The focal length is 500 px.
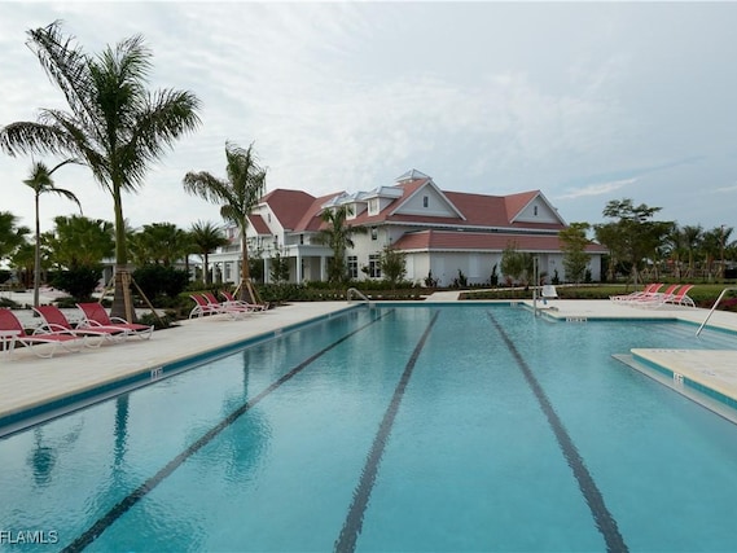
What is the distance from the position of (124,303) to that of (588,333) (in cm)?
1251

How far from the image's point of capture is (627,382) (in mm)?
7941

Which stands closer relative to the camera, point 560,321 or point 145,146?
point 145,146

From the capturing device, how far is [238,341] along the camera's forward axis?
12.1 m

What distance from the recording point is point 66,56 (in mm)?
12294

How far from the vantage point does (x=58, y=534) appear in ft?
11.9

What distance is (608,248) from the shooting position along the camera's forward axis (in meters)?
38.6

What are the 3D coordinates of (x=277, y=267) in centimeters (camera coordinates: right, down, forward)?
(-655, -66, 3675)

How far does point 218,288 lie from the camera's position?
117ft

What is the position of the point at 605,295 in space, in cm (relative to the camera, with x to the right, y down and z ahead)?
(1273, 104, 2663)

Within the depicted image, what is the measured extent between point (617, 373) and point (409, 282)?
26.2 meters

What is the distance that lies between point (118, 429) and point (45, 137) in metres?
9.93

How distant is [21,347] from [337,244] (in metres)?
21.8

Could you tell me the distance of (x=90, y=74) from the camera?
41.3 ft

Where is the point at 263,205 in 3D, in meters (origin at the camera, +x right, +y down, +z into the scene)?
(-9.50, -6.48, 46.06)

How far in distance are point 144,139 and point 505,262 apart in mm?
23228

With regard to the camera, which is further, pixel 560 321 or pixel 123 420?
pixel 560 321

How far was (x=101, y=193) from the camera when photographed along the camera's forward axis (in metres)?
14.0

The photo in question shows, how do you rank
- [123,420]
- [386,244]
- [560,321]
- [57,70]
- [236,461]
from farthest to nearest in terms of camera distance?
[386,244], [560,321], [57,70], [123,420], [236,461]

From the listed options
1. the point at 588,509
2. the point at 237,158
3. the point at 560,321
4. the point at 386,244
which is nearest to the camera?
the point at 588,509

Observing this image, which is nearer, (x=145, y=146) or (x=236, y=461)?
(x=236, y=461)

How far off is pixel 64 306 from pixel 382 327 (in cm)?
1724

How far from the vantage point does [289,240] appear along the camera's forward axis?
43.5 metres
